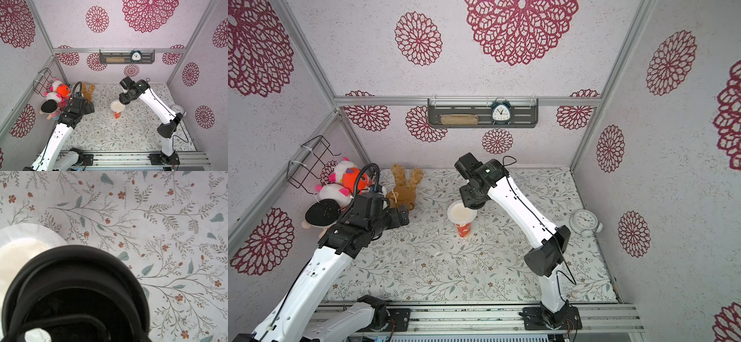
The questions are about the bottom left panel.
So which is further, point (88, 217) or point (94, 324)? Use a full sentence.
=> Of point (88, 217) and point (94, 324), the one farther from the camera is point (88, 217).
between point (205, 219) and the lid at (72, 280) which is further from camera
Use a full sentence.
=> Seen from the camera, of point (205, 219) and the lid at (72, 280) the further one is point (205, 219).
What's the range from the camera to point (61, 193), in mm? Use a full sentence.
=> Seen from the camera, point (61, 193) lies at a depth of 334 millimeters.
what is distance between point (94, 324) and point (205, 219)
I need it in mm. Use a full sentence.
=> The vector from point (94, 324) to point (205, 219) has a length of 405 millimeters.
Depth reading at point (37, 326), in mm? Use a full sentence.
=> Point (37, 326) has a depth from the camera of 78 millimeters.
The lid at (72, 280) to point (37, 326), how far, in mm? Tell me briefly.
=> Straight-line distance, the lid at (72, 280) to point (37, 326): 29 millimeters.
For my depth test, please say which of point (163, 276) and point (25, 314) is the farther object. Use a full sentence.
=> Comparing point (163, 276) with point (25, 314), the object at greater depth is point (163, 276).
